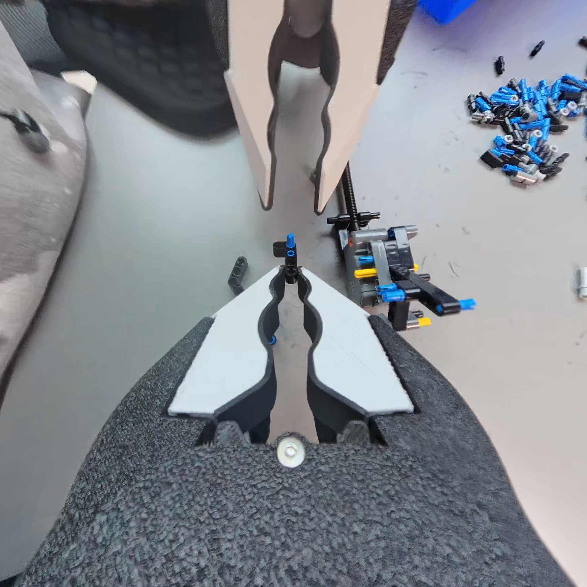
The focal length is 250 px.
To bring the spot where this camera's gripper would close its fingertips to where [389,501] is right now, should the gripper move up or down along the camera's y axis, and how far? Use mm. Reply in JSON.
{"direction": "down", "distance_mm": 52}

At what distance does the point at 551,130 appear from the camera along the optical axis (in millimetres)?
222

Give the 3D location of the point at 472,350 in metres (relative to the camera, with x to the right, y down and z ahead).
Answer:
(0.131, 0.042, 0.181)

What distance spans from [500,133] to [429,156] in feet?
0.237

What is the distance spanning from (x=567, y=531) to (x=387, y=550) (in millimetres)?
231

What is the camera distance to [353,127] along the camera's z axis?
4.94 inches

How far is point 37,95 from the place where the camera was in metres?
0.164

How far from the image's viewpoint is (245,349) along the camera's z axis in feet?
0.266

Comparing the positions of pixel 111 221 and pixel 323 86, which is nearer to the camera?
pixel 111 221

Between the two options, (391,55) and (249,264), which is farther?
(249,264)

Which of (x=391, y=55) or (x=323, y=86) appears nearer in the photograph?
(x=391, y=55)

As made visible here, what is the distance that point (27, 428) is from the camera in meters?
0.155

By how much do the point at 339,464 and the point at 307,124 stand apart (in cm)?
23.9

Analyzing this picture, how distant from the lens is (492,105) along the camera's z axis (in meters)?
0.220

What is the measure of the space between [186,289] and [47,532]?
0.163 metres

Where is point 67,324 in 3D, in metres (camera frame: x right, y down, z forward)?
(-0.155, 0.021, 0.169)

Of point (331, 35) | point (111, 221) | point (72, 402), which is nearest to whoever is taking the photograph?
point (331, 35)

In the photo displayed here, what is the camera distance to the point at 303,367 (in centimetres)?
17.2

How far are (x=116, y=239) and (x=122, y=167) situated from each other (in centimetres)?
5.9

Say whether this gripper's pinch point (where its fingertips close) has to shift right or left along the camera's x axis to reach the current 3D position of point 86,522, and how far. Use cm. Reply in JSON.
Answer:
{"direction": "left", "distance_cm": 3.8}

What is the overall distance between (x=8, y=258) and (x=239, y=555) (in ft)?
0.684

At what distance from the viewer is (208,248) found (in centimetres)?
18.4

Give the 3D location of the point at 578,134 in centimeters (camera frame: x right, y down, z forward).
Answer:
(26.0, -14.5, 22.4)

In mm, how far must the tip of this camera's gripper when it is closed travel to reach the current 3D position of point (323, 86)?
183

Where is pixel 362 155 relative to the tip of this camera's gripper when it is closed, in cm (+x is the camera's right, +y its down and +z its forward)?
(5.8, -10.2, 5.4)

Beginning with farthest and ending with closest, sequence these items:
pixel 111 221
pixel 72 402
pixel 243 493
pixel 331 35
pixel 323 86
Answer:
pixel 323 86 > pixel 111 221 > pixel 72 402 > pixel 331 35 > pixel 243 493

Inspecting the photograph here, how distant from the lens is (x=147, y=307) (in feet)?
0.571
